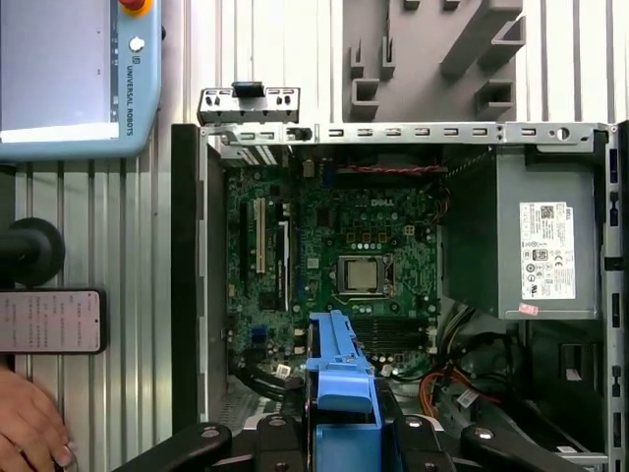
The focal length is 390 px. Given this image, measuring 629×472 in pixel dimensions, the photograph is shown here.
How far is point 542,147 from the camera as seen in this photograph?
29.6 centimetres

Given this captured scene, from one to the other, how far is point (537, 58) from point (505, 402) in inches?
15.92

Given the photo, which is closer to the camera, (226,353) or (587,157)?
(587,157)

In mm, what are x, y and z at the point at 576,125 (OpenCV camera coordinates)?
(200, -88, 294)

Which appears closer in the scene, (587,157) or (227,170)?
(587,157)

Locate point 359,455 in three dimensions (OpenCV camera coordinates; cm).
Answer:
(1.4, 6.5, 11.7)

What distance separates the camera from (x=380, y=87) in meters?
0.46

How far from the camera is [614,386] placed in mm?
295

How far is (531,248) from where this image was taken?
0.31 metres

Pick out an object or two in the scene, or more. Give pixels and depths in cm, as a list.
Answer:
- pendant (70, 79): 44.6 cm
- blue carrier (339, 370): 14.2 cm
- motherboard (345, 266): 44.4 cm
- phone (49, 319): 46.2 cm

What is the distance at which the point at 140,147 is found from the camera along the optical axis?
43.4cm

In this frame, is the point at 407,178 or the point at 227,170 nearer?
the point at 407,178

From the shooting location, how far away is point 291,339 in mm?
447

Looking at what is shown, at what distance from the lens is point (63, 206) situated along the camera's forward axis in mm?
476

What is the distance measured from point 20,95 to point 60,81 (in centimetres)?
5.2

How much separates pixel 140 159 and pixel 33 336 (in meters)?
0.25

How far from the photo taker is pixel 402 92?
46.0cm

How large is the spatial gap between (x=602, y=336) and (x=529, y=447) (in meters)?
0.28
